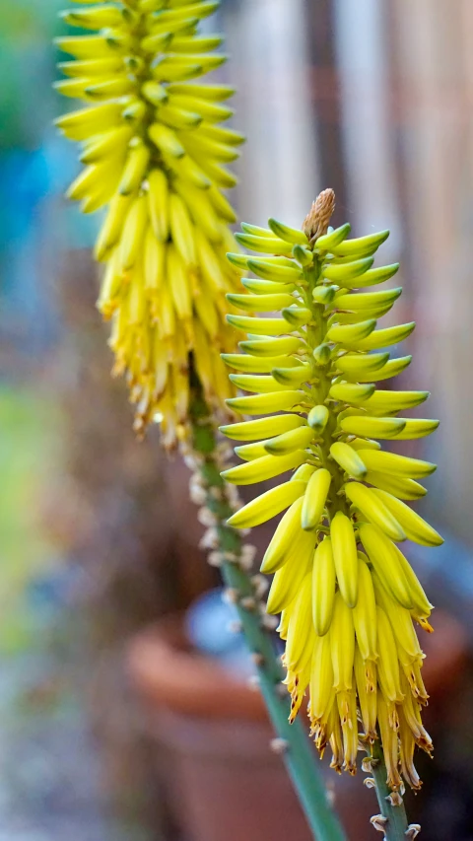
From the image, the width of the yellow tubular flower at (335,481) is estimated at 72 mm.
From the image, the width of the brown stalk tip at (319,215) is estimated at 8 mm.
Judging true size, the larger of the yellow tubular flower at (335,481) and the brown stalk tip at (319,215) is the yellow tubular flower.
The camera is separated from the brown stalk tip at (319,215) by 412 mm.
